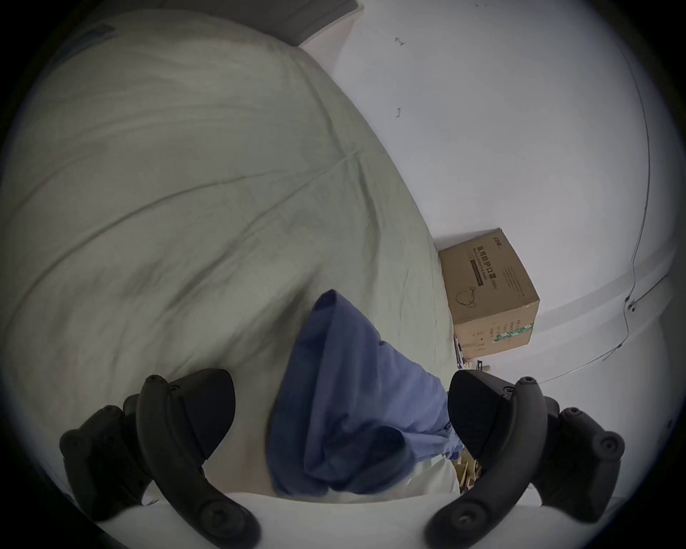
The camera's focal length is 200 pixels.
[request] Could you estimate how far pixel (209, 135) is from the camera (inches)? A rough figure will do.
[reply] Approx. 4 in.
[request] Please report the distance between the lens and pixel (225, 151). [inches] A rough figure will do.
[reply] Approx. 5 in.
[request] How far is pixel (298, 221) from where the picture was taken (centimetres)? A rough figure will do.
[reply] Approx. 18 cm.
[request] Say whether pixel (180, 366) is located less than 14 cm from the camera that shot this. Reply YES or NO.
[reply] YES.
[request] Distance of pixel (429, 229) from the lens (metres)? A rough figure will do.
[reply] Approx. 1.24 m.
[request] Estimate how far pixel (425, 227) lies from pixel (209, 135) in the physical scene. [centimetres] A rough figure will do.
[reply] Approx. 112 cm.
